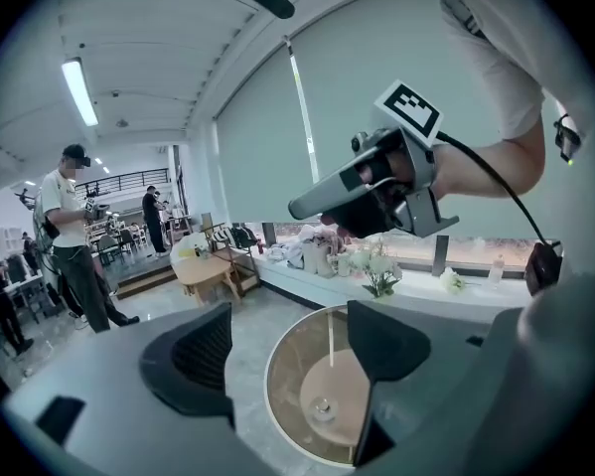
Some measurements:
Q: Camera-to-pixel (297, 91) range (metres)?
A: 0.95
Q: I'd like the distance from the camera to pixel (200, 195). I need it in metres.
A: 2.55
Q: Estimate the real-world distance between pixel (218, 153) and pixel (297, 91). I need it in metres.
A: 1.73
